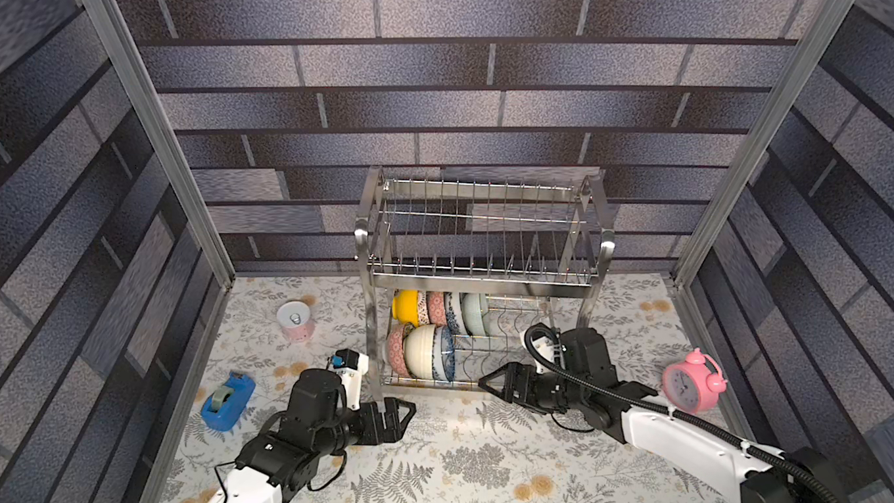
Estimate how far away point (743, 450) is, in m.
0.490
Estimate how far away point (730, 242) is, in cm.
109.1
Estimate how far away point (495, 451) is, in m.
0.935
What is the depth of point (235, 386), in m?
0.977
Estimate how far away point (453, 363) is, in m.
1.036
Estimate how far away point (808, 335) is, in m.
0.856
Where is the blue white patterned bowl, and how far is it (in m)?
(458, 308), 0.999 m
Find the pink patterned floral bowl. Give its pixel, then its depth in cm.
(396, 338), 94.3 cm
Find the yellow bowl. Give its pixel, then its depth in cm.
(405, 304), 102.4 cm
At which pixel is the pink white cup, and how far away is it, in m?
(294, 316), 1.077 m
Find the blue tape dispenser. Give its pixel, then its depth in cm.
(231, 400), 96.1 cm
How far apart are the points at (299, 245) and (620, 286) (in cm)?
82.4
